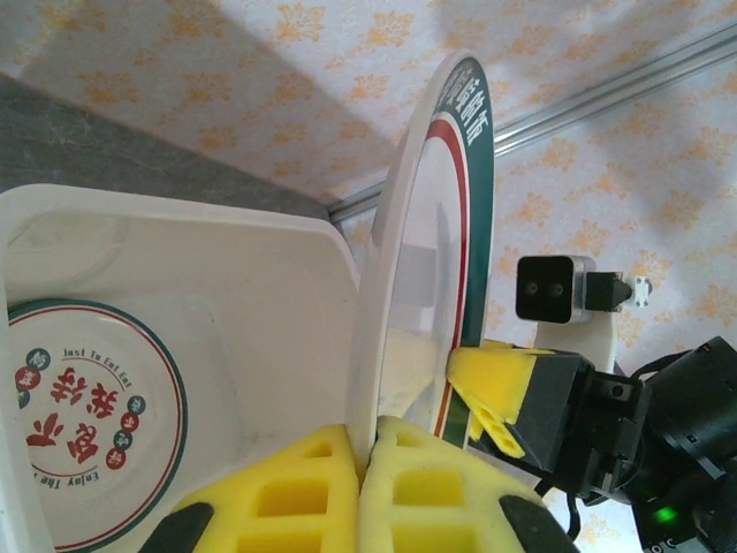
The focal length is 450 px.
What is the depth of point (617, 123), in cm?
68.5
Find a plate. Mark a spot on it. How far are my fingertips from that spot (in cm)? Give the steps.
Where the fingertips would meet: pixel (368, 445), depth: about 9.4 cm
Plate: pixel (98, 383), depth: about 36.0 cm
Ahead = object depth - fingertip depth = 36.0 - 9.4 = 26.6 cm
Right of the fingertips: about -21.3 cm
Down from the fingertips: about 5.0 cm
Straight-line distance = sqrt(ahead^2 + right^2 + down^2) = sqrt(26.6^2 + (-21.3)^2 + 5.0^2) = 34.4 cm
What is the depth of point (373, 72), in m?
0.524
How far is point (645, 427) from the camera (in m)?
0.272
